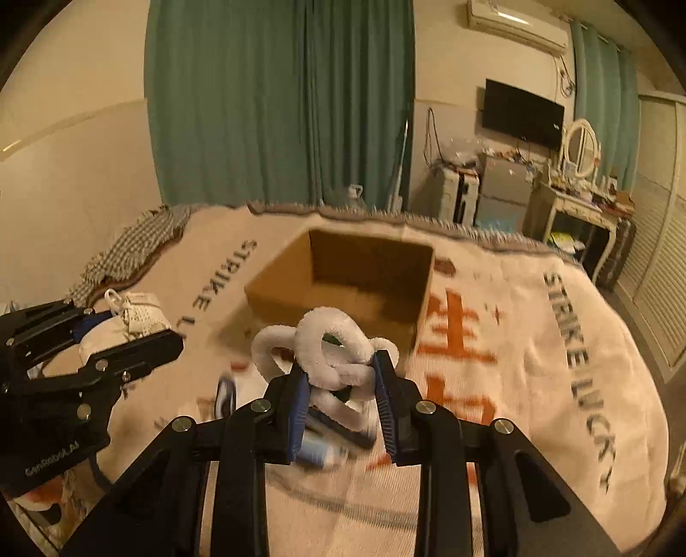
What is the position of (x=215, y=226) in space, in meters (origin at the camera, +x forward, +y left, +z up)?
(0.659, 0.347, 0.168)

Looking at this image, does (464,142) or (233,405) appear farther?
(464,142)

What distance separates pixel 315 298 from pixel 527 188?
72.38 inches

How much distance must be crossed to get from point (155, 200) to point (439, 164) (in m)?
1.890

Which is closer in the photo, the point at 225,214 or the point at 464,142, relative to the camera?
the point at 225,214

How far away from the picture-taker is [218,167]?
3.968 ft

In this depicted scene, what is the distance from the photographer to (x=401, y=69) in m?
1.565

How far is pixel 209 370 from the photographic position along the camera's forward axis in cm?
35.2

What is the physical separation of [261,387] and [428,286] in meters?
0.227

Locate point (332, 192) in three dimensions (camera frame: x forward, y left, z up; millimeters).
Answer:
(2267, 79, 858)

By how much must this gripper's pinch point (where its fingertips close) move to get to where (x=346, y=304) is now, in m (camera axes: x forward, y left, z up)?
(0.322, -0.007, 0.008)

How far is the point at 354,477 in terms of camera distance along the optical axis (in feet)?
0.700

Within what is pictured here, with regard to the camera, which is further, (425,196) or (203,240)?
(425,196)

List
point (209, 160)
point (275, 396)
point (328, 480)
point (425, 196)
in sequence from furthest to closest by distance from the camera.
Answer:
point (425, 196), point (209, 160), point (328, 480), point (275, 396)

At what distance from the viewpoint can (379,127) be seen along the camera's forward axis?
6.310 ft

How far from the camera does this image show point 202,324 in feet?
1.442

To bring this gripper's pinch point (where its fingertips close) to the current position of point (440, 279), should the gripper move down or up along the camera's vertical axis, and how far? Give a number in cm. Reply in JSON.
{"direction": "up", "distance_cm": 5.3}

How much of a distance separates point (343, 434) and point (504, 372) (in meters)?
0.265

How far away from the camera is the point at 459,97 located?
1.522 m

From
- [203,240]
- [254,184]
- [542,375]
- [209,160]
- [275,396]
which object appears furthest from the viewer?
[254,184]

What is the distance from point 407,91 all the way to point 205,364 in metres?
2.283

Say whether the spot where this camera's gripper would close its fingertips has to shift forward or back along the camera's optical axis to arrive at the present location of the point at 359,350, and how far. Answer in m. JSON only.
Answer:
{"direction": "back", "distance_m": 0.021}

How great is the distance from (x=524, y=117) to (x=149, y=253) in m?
2.453

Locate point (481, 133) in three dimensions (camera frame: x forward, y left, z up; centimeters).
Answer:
(162.1, -110.3, 121.9)

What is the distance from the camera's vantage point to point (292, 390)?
3.37 inches

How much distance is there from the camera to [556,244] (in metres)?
1.503

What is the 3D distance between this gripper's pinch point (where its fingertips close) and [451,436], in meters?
0.074
